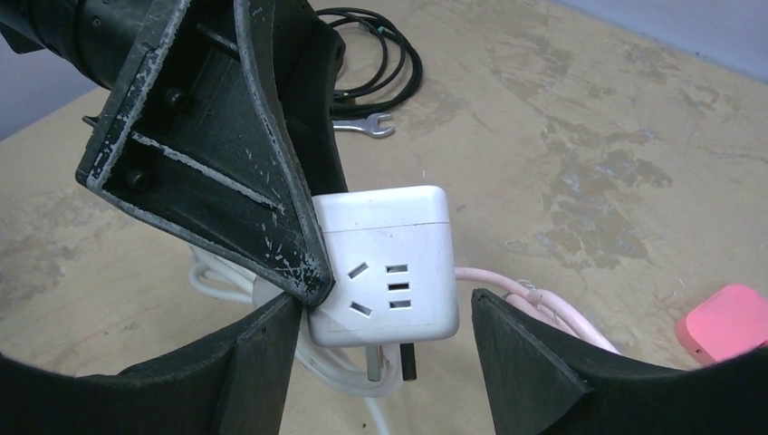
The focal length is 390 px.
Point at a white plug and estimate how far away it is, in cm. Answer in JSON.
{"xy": [390, 304], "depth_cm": 14.0}
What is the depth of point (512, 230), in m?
0.347
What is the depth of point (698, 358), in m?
0.277
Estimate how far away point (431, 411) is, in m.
0.278
